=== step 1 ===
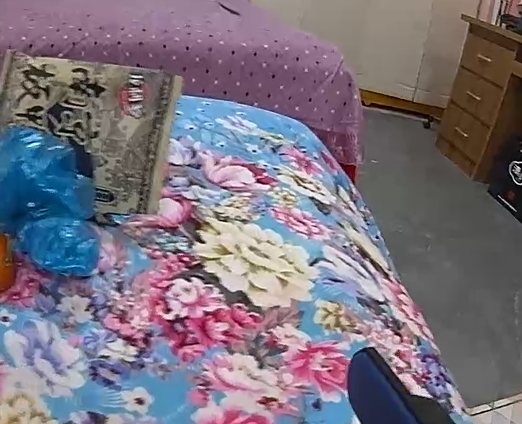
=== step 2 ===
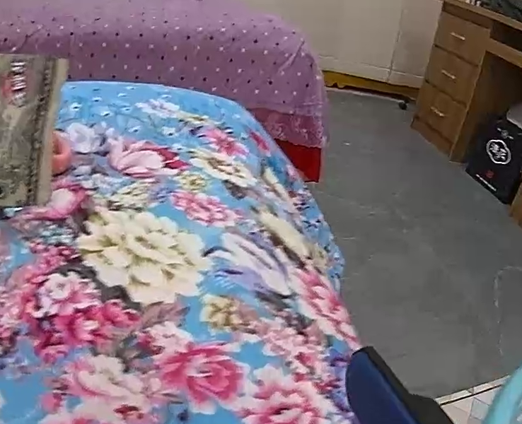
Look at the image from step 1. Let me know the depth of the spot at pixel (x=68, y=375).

The distance between the camera and the spot at pixel (x=68, y=375) comes out to 16.0 cm.

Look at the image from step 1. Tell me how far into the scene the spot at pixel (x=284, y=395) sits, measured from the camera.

The image puts the spot at pixel (x=284, y=395) at a depth of 17.5 cm.

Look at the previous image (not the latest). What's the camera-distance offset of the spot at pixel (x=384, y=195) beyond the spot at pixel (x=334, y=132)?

Along the depth axis, the spot at pixel (x=384, y=195) lies beyond the spot at pixel (x=334, y=132) by 52.1 cm.

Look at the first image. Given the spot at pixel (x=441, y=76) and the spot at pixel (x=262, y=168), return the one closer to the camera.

Between the spot at pixel (x=441, y=76) and the spot at pixel (x=262, y=168), the one closer to the camera is the spot at pixel (x=262, y=168).

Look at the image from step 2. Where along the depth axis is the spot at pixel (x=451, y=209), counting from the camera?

Looking through the camera, the spot at pixel (x=451, y=209) is about 151.9 cm away.

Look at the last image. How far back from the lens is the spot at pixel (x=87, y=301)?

The spot at pixel (x=87, y=301) is at a depth of 18.3 cm.

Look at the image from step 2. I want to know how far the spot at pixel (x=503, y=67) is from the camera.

Relative to the camera, the spot at pixel (x=503, y=67) sits at a depth of 172.7 cm.

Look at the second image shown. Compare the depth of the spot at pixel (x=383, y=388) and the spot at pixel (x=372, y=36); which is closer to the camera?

For the spot at pixel (x=383, y=388) versus the spot at pixel (x=372, y=36), closer to the camera is the spot at pixel (x=383, y=388).

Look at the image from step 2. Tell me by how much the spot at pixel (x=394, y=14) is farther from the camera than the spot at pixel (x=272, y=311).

The depth of the spot at pixel (x=394, y=14) minus the depth of the spot at pixel (x=272, y=311) comes out to 221.6 cm.

